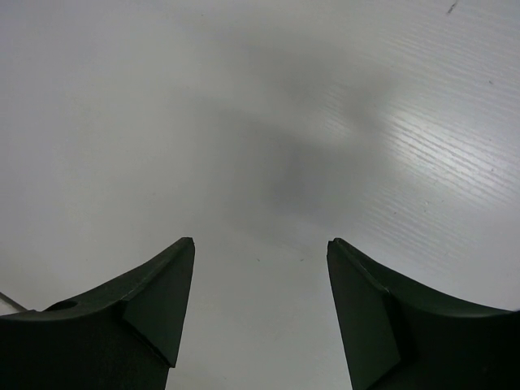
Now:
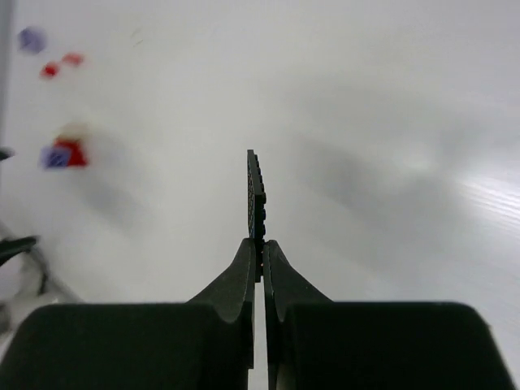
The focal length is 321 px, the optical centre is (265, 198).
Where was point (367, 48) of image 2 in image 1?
out of view
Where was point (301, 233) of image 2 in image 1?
[205, 131]
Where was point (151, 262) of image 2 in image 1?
[13, 181]
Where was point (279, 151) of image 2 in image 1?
[175, 17]
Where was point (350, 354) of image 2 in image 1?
on the gripper
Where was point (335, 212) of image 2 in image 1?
[247, 101]
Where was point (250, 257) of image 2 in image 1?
on the gripper
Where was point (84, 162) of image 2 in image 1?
out of view
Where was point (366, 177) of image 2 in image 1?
[286, 52]
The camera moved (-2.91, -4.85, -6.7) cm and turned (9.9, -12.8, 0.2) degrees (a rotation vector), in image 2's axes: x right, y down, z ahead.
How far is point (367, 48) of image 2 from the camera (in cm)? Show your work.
Same point in image 1: out of view, so can't triangulate
Estimated depth ≈ 30.9 cm
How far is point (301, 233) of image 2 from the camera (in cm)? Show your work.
Same point in image 1: (205, 131)
Lens distortion: small
Without the rotation = (205, 131) rotated by (-9.9, 12.8, -0.2) degrees = (278, 188)
Shift in y = 188 - 233 = -45 px
Pixels from centre = 188 - 198 = -10 px
Depth = (focal length · move down - pixels from centre · move ahead) / shift = (321 · (-4.85) - (-10) · (-6.7)) / (-45) = (-1556.85 - 67) / (-45) = -1623.85 / (-45) = 36.1 cm
